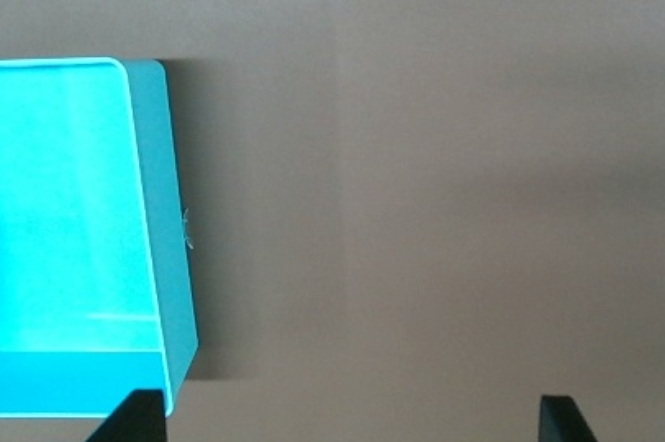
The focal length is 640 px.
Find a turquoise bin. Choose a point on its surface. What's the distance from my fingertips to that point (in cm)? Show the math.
Where the fingertips would meet: pixel (353, 430), depth ≈ 16.4 cm
Turquoise bin: pixel (22, 200), depth ≈ 63.0 cm
Ahead = object depth - fingertip depth = 63.0 - 16.4 = 46.6 cm
Right of the fingertips ≈ -36.0 cm
Down from the fingertips ≈ -5.2 cm
Total distance = √(ahead² + right² + down²) = √(46.6² + (-36.0)² + (-5.2)²) = 59.1 cm
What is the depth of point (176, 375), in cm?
60.6
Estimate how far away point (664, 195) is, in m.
0.602
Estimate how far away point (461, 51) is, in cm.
57.2
